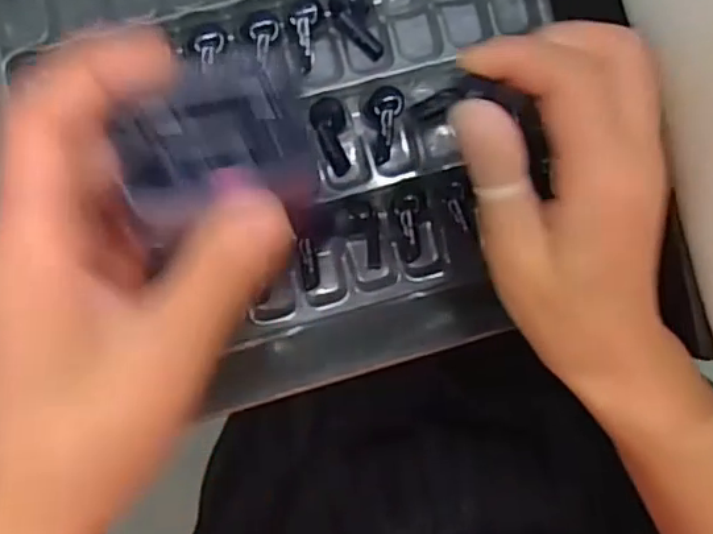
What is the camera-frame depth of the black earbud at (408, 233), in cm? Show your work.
Opposite edges: (406, 193), (406, 264)
True size parallel to the image plane ≈ 3.4 cm
Size in pixels = 264 − 193 = 71 px
Focal length ≈ 750 px
Distance = focal length × true size ÷ size in pixels = 750 × 3.4 ÷ 71 = 35.9 cm
